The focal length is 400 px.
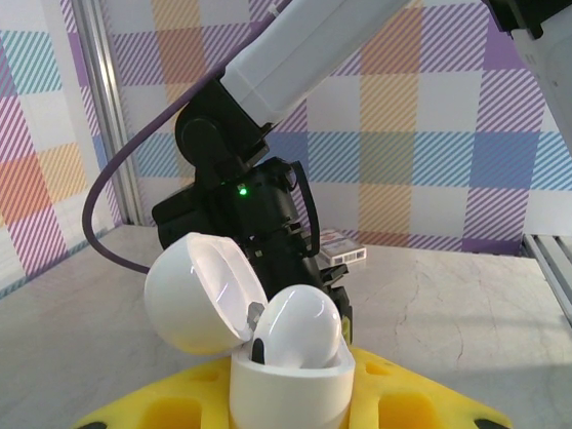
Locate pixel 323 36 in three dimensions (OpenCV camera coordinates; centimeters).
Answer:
(2.6, -12.2, 27.8)

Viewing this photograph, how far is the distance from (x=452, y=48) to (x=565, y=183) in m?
0.264

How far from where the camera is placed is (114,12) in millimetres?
711

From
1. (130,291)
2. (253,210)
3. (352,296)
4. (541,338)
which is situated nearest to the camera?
(253,210)

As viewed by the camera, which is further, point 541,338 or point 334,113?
point 334,113

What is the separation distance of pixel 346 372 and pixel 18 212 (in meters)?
0.692

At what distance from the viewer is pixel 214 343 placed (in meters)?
0.065

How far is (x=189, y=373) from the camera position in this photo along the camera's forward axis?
7.4 centimetres

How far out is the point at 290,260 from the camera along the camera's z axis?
0.341m

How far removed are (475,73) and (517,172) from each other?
16.5 centimetres

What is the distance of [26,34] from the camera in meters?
0.616

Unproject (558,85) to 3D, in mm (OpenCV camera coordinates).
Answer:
(176, -83, 261)

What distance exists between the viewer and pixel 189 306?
0.061m

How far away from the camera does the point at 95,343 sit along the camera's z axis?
44.5 centimetres

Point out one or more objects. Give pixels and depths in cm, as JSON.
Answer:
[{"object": "white charging case", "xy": [290, 401], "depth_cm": 5.7}]

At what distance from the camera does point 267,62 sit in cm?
29.0

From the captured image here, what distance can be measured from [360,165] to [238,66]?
1.382ft

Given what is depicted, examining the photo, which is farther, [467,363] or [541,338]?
[541,338]
